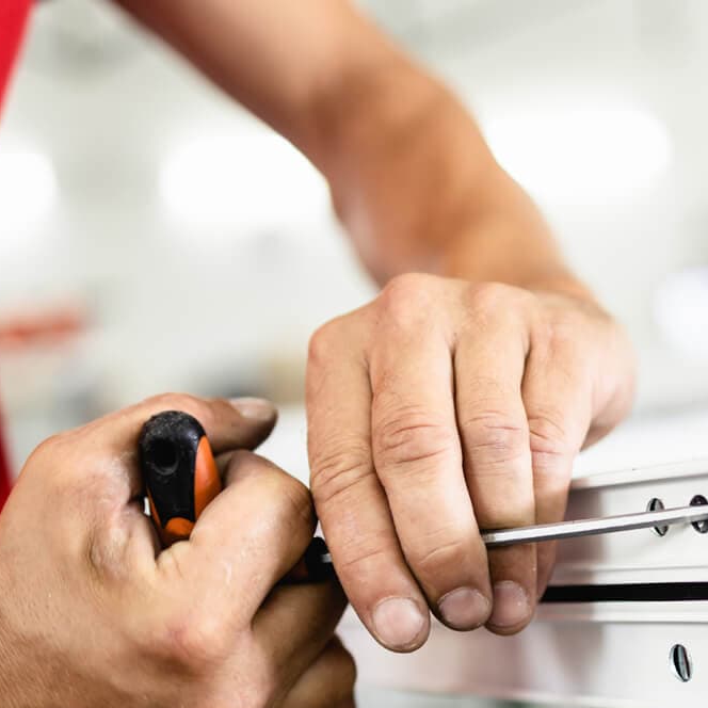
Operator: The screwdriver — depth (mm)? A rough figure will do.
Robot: 427 millimeters
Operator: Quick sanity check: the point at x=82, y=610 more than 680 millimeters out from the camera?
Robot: no
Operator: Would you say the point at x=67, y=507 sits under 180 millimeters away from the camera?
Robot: no
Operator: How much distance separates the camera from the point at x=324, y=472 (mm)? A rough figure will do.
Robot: 428 millimeters
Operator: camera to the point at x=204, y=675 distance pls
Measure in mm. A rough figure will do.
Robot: 417 millimeters
